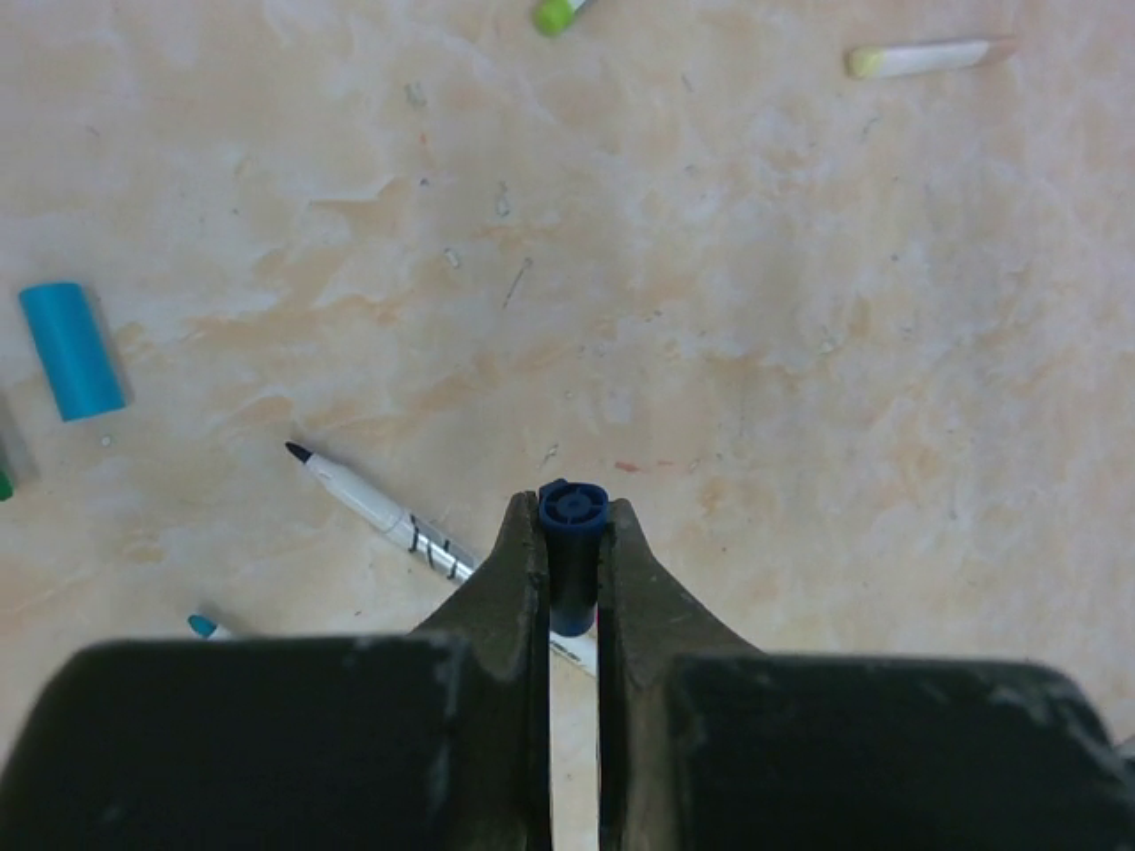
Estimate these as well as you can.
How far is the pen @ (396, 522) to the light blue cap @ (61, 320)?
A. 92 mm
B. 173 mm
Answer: A. 92 mm
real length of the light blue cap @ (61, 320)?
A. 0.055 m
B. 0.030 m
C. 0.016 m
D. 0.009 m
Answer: B. 0.030 m
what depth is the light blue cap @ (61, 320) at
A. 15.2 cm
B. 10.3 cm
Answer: A. 15.2 cm
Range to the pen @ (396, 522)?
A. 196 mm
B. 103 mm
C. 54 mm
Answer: A. 196 mm
